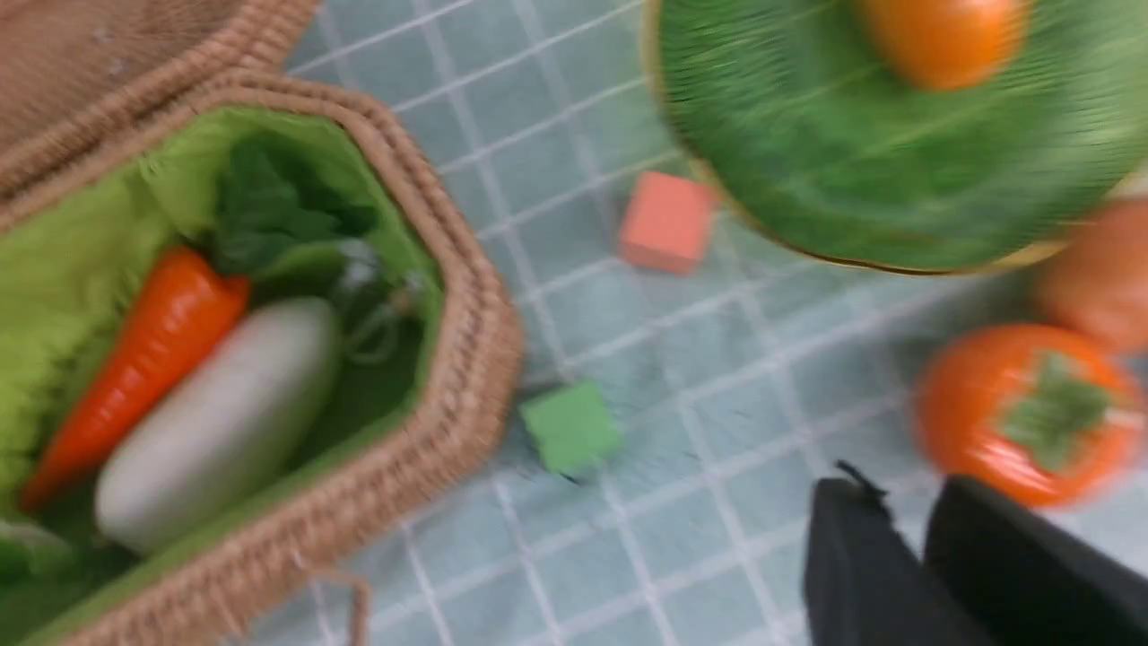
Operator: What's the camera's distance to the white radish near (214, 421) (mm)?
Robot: 347mm
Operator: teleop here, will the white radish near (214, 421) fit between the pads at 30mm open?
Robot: No
